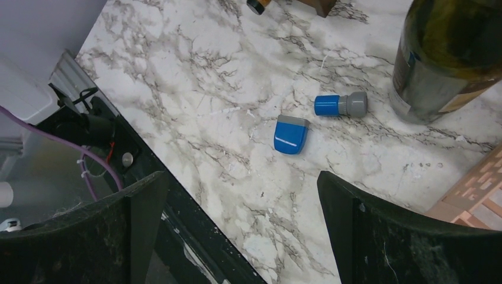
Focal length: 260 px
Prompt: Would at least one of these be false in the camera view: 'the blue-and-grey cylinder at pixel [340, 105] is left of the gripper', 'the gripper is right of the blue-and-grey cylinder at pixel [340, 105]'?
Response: yes

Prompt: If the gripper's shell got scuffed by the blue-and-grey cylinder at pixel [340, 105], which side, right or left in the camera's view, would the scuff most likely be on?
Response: right

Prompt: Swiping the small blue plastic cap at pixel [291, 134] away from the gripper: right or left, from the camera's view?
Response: right

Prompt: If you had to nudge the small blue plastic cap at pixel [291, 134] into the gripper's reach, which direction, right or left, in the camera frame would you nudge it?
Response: left

